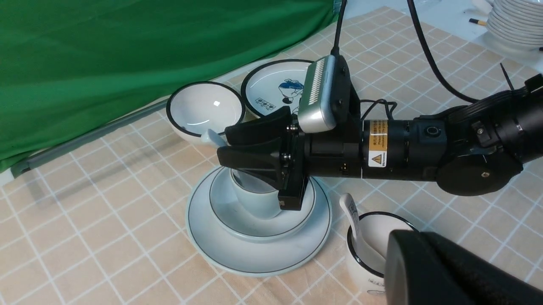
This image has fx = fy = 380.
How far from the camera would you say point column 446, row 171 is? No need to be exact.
33 centimeters

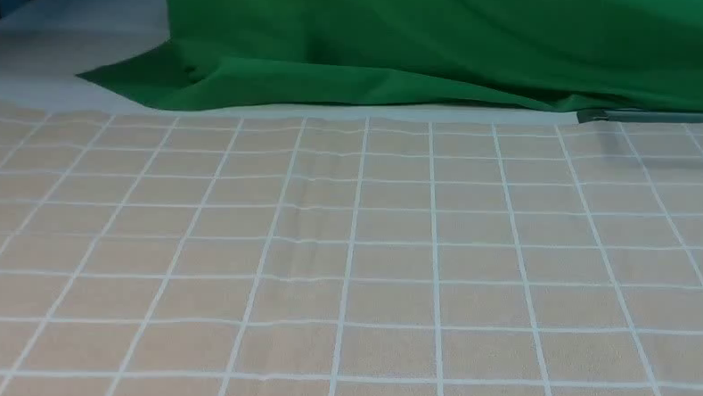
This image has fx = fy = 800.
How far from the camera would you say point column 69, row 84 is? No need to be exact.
67 centimeters

